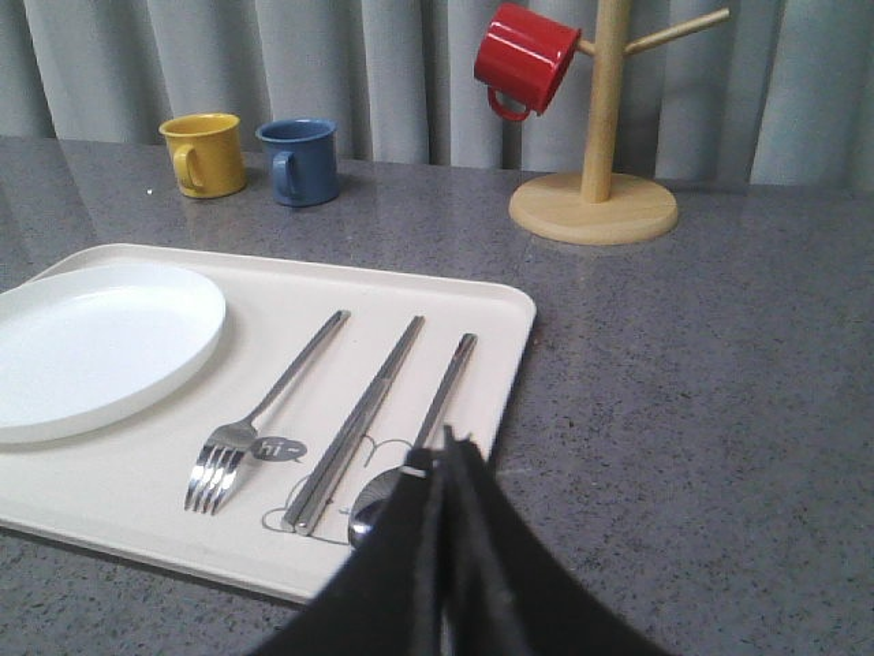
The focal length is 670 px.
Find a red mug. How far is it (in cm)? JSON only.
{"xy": [526, 48], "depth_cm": 53.4}
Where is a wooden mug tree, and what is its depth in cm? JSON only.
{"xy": [602, 205], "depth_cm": 59.5}
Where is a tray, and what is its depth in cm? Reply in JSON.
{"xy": [104, 488], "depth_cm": 33.8}
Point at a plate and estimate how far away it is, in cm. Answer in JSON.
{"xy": [99, 340], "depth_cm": 44.9}
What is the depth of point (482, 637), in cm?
6.6
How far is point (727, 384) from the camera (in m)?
0.390
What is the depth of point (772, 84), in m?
0.623
